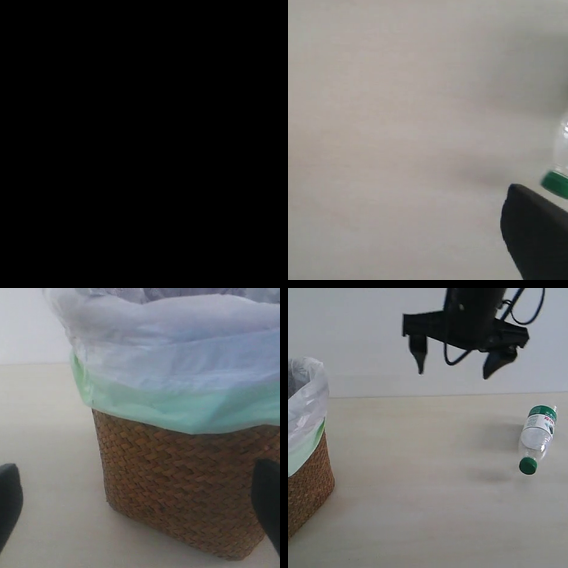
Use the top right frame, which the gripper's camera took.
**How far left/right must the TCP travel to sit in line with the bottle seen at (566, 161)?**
20.0cm to the right

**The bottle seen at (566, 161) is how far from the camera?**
~33.3cm

